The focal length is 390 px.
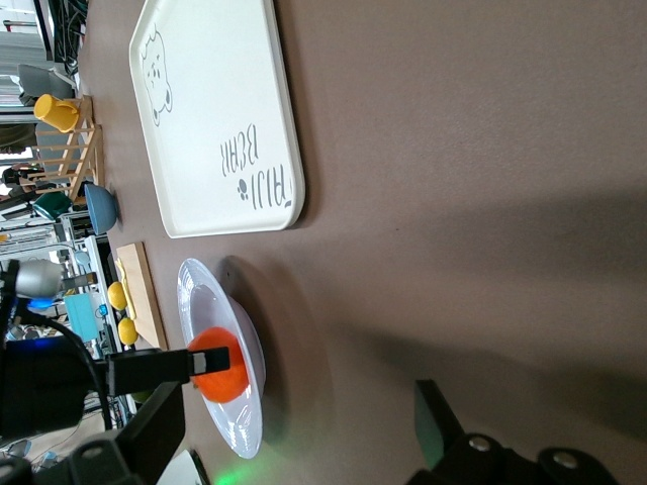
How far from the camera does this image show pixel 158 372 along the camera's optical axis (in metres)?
0.326

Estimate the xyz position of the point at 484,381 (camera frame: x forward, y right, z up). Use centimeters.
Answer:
(18.1, 7.4, -6.4)

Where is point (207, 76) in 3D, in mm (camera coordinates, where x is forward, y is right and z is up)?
(362, -110, 156)

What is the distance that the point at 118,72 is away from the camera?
0.682 m

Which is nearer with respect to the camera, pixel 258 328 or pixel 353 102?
pixel 353 102

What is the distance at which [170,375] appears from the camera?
0.332 meters

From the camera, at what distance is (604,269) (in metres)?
0.132

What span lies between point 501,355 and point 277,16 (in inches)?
9.62

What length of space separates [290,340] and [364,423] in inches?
3.88

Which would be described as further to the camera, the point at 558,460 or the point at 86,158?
the point at 86,158

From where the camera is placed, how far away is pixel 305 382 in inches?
13.07

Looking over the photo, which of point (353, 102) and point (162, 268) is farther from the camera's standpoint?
point (162, 268)

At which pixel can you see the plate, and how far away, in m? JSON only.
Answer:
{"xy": [198, 293], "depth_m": 0.452}

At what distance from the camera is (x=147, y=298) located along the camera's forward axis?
0.821m

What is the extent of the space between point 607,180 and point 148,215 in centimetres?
72.9

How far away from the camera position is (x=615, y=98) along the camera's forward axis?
0.120m

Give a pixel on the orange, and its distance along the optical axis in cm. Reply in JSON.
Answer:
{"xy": [217, 387], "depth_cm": 36.8}

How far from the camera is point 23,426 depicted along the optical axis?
280mm

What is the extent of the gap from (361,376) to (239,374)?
0.502 feet
